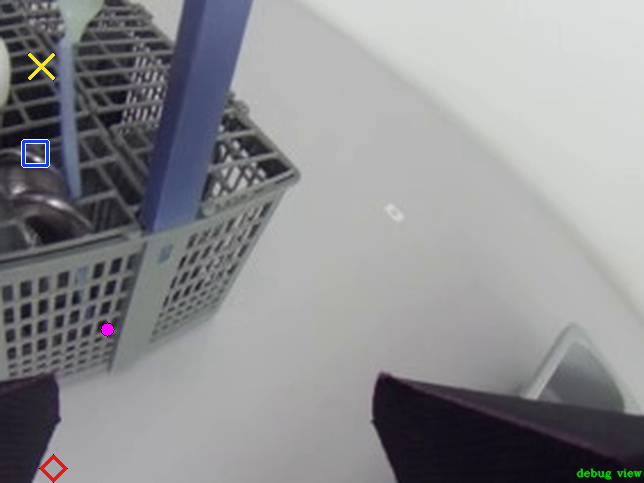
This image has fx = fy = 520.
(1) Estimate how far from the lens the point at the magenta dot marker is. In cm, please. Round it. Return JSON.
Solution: {"value_cm": 22}
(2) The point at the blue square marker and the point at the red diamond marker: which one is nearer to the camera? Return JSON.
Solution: {"value": "point at the blue square marker"}
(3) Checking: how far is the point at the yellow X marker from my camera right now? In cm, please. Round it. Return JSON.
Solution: {"value_cm": 21}
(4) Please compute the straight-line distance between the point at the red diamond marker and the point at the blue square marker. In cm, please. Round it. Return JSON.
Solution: {"value_cm": 15}
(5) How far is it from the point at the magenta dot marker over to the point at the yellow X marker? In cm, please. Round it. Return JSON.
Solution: {"value_cm": 13}
